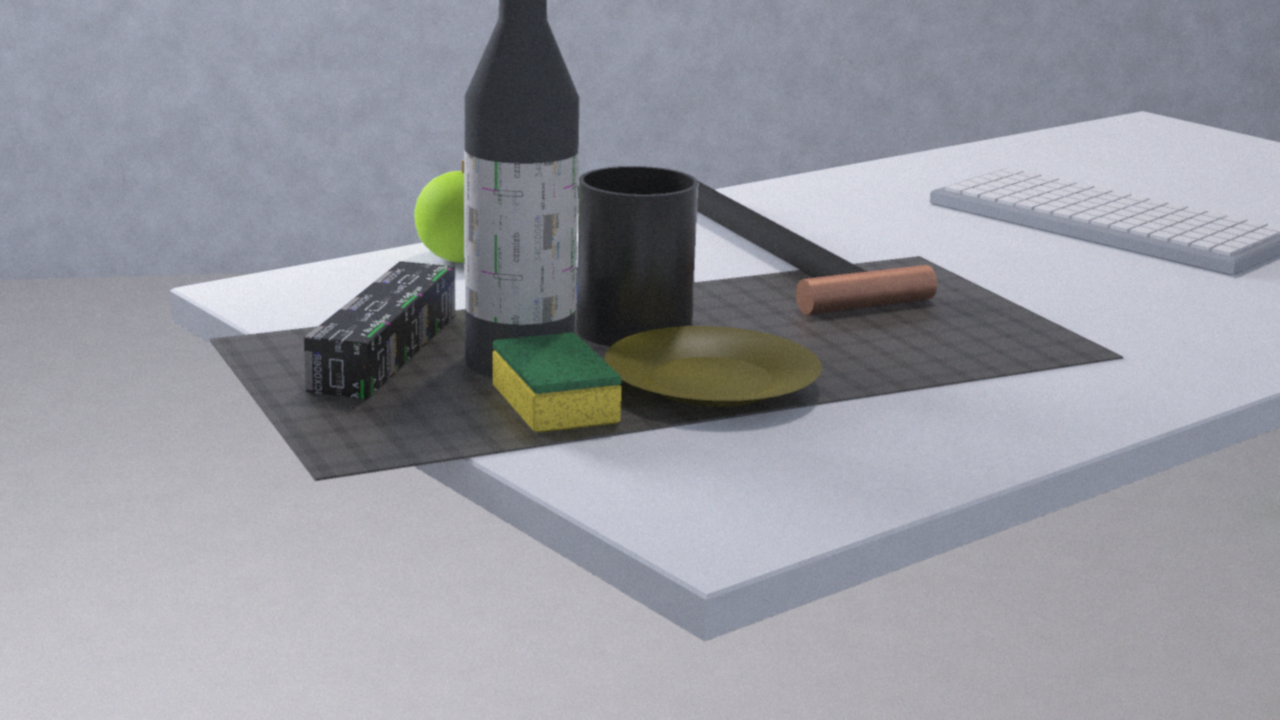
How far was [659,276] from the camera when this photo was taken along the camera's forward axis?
1.317m

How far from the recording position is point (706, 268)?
152.7 centimetres

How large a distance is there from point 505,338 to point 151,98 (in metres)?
2.960

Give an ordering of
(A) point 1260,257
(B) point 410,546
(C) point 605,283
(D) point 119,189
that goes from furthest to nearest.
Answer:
(D) point 119,189 > (B) point 410,546 > (A) point 1260,257 > (C) point 605,283

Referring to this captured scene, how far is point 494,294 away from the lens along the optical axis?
4.098 ft

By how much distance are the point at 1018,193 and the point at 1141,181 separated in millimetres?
194

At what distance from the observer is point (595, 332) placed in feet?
4.391

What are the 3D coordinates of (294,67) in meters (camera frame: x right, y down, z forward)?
(-0.745, -0.631, 4.043)

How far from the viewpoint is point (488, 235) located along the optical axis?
1.238 m

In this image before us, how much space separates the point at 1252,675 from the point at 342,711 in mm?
1243

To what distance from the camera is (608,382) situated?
1.184m

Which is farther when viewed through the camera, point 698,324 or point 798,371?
point 698,324

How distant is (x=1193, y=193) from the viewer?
1805mm

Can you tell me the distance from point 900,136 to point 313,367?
129.72 inches

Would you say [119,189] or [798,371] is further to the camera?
[119,189]

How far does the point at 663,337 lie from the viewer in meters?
1.318

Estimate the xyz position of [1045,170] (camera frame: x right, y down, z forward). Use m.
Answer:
(0.406, -0.190, 1.874)

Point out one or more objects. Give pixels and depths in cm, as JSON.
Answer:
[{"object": "sponge", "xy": [556, 382], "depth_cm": 117.3}, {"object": "box", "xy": [379, 330], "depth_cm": 123.5}]
